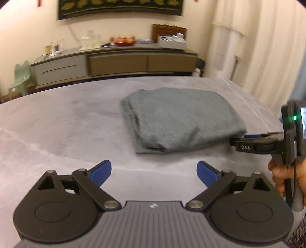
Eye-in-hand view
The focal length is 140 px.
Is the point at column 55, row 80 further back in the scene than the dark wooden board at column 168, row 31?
no
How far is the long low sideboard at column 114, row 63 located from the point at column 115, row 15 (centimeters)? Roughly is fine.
65 centimeters
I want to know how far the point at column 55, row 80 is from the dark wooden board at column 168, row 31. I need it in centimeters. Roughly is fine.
143 centimeters
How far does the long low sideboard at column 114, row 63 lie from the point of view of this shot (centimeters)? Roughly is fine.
128 centimeters
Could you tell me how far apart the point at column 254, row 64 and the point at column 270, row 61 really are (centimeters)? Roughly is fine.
24 centimeters
